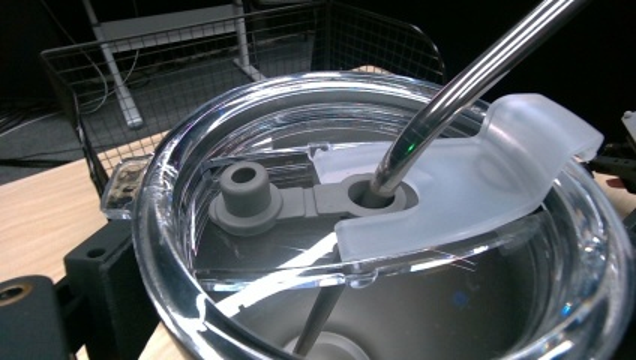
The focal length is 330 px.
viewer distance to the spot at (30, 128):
160 centimeters
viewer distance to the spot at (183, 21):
185 centimeters
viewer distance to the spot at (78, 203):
37 centimeters
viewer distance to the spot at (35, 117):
167 centimeters
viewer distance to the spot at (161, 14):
178 centimeters
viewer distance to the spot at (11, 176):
134 centimeters
